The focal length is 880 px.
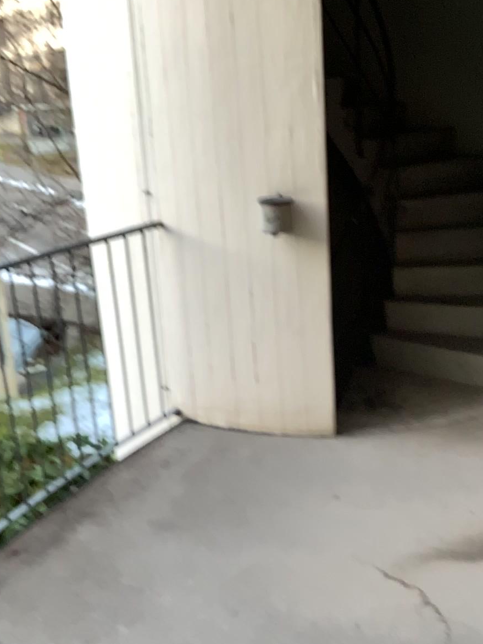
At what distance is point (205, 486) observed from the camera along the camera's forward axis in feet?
12.2

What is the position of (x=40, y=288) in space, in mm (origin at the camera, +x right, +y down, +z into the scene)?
(-819, -136, 3681)

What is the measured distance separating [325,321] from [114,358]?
1.06 meters

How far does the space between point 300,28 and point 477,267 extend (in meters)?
1.62

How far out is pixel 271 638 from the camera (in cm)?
263

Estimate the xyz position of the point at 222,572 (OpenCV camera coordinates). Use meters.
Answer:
(-0.07, 0.87, 3.03)

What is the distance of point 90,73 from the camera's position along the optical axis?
14.7 ft

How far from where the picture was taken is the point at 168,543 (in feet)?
10.7

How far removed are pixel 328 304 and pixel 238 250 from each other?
49cm

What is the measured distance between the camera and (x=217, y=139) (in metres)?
4.03

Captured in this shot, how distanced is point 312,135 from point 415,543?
5.93 feet

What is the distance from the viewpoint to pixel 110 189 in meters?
4.48

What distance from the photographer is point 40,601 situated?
2925 millimetres

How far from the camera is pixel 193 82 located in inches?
158

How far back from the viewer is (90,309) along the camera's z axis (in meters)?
3.89

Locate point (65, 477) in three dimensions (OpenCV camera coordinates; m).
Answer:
(-0.75, 0.66, 3.79)
